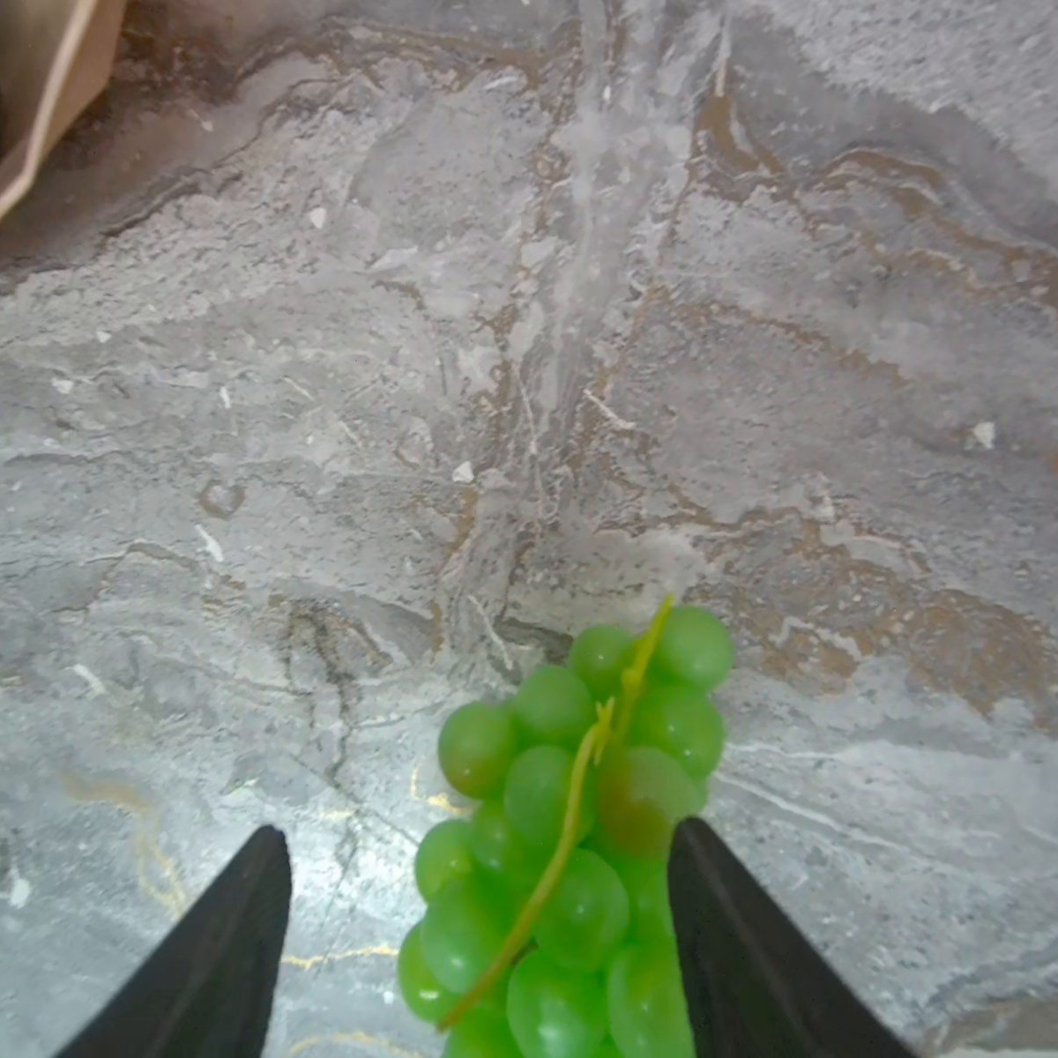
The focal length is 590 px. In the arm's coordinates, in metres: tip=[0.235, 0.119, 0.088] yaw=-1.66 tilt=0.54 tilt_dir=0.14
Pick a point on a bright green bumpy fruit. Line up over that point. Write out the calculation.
Bright green bumpy fruit: at (557, 1004)
Where the gripper would land: (485, 784)
Gap right in the picture ≈ 0.015 m
Gap up in the picture ≈ -0.030 m
Picture right, in the arm's axes = (cos(yaw), sin(yaw)) = (cos(-1.66), sin(-1.66)) = (-0.089, -0.996)
Picture up, in the arm's axes = (-sin(yaw), cos(yaw)) = (0.996, -0.089)
Move = gap right · picture right + gap up · picture up = 0.015 · (-0.089, -0.996) + (-0.030) · (0.996, -0.089) = (-0.031, -0.012) m
Target = tip + move = (0.235, 0.119) + (-0.031, -0.012) = (0.204, 0.107) m
Distance to move = √((-0.031)² + (-0.012)²) = 0.033 m
Lined up before the move (within 0.02 m)? 0.033 ≥ 0.02, so no
